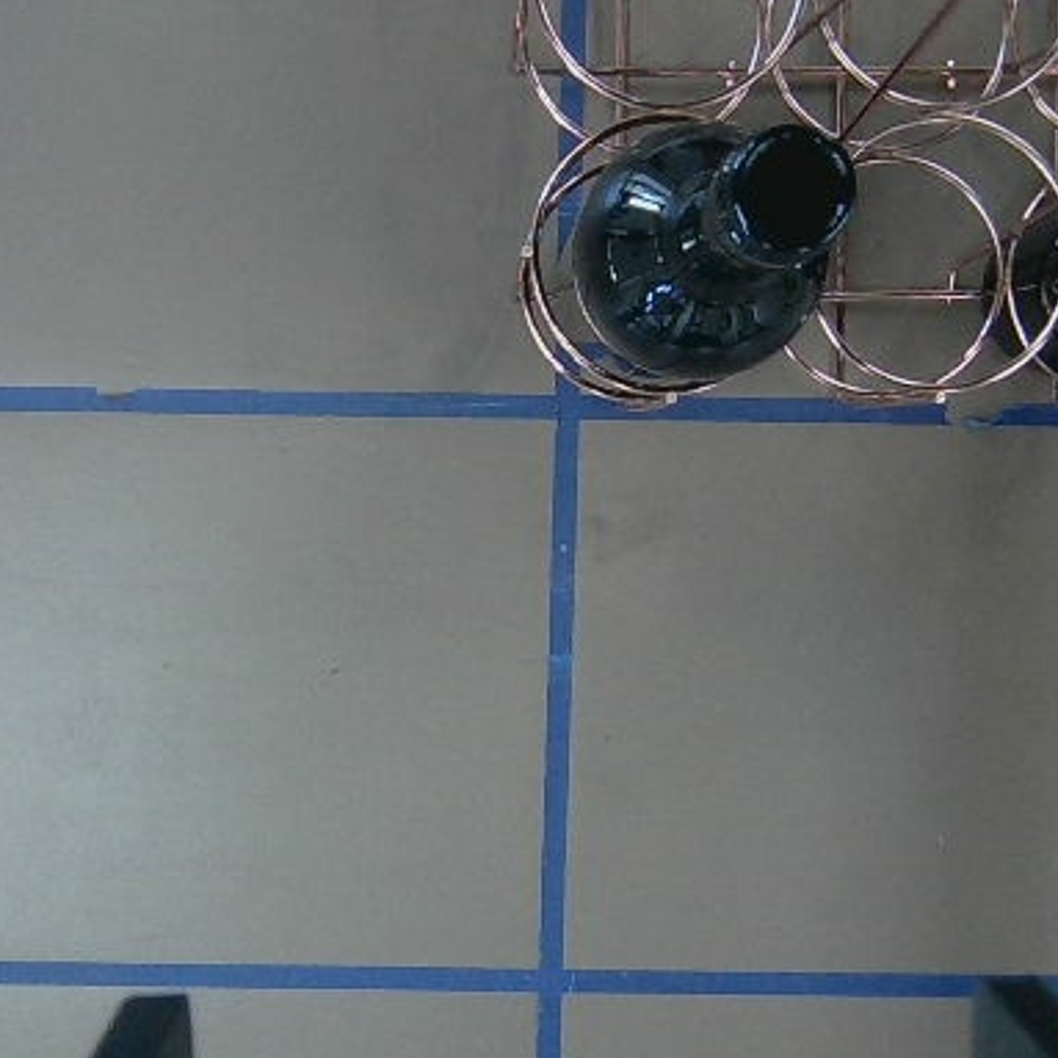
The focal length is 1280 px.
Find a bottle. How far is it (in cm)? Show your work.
Pixel: (722, 302)
Opposite edges: (714, 125), (714, 379)
Span in pixels = 379 - 125 = 254 px
Real span ≈ 6.9 cm
Distance from the camera = focal length × real span / span in pixels = 1280 × 6.9 / 254 = 34.8 cm
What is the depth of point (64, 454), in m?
0.52
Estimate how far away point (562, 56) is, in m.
0.49
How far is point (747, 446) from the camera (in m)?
0.52
